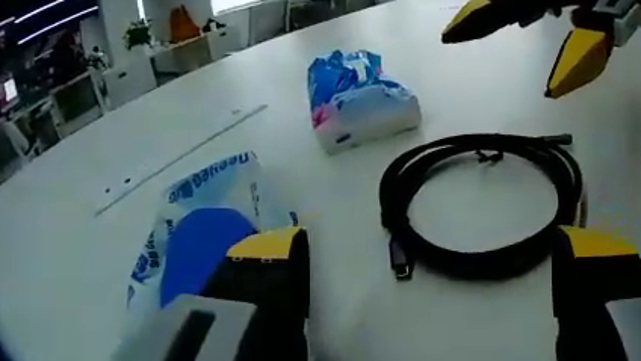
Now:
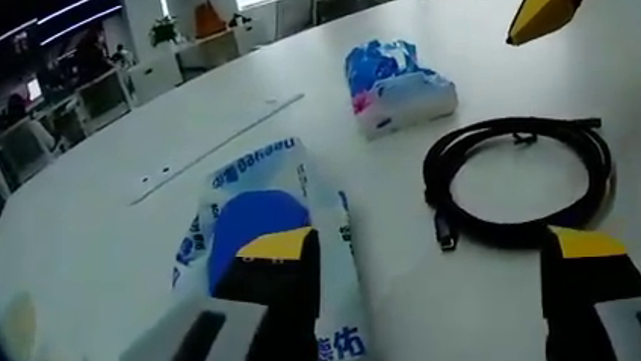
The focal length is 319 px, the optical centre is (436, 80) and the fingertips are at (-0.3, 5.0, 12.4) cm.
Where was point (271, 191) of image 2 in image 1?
[224, 208]
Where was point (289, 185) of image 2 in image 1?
[242, 203]
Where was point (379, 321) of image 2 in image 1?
[329, 353]
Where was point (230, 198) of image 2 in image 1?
[185, 214]
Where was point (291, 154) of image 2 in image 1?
[245, 170]
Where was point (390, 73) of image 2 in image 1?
[350, 85]
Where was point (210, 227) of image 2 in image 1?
[165, 244]
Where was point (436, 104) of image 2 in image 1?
[397, 119]
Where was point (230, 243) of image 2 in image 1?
[186, 262]
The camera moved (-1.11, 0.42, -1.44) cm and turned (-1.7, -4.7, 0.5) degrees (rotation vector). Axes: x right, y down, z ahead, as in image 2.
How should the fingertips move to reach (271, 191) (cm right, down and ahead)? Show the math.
In image 1: (224, 208)
Lens distortion: too large to triangulate
Depth ~ 20.4 cm
Right of the camera ~ -12.3 cm
Down from the camera ~ 8.2 cm
Offset = (right, down, depth) - fingertips = (-12.3, 8.2, 20.4) - (-0.3, 5.0, 12.4) = (-12.0, 3.2, 8.0) cm
Between the fingers? no
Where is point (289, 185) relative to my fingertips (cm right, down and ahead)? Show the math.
In image 1: (242, 203)
Lens distortion: too large to triangulate
Depth ~ 21.1 cm
Right of the camera ~ -11.0 cm
Down from the camera ~ 7.8 cm
Offset = (right, down, depth) - fingertips = (-11.0, 7.8, 21.1) - (-0.3, 5.0, 12.4) = (-10.7, 2.8, 8.7) cm
Between the fingers? no
